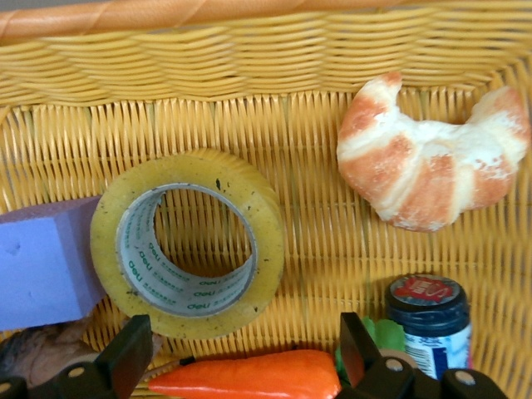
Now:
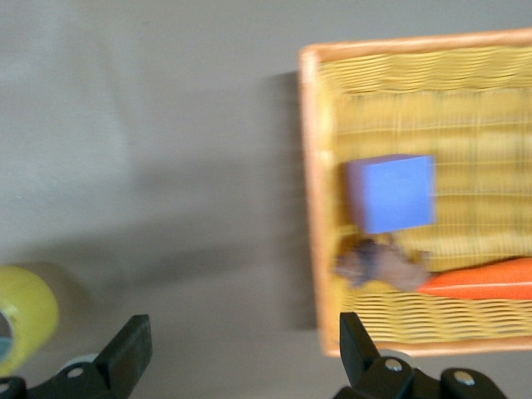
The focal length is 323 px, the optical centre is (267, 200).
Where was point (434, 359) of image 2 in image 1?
out of view
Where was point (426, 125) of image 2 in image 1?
[137, 154]
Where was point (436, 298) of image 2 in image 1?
out of view
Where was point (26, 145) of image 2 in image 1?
out of view
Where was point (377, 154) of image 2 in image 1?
[71, 196]
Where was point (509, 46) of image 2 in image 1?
[141, 32]
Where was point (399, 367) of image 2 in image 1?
on the gripper
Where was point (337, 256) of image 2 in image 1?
out of view
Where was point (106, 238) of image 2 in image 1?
out of view
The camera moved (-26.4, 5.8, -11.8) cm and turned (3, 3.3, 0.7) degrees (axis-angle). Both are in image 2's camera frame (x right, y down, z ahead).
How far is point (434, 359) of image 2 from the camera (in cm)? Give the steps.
Same point in image 1: out of view, so can't triangulate
Depth by eye ≈ 37.1 cm
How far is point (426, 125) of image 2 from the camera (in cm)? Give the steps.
Same point in image 1: (137, 154)
Lens distortion: small
Corrected for the turn = (137, 154) rotated by (-3, -3.3, -0.7) degrees = (115, 172)
Parallax in x = 115 - 426 = -311 px
Pixels from centre = 115 - 267 = -152 px
Depth = (focal length × move right - pixels from centre × move ahead) / parallax = (323 × (-26.4) - (-152) × (-11.8)) / (-311) = (-8527.2 - 1793.6) / (-311) = -10320.8 / (-311) = 33.2 cm
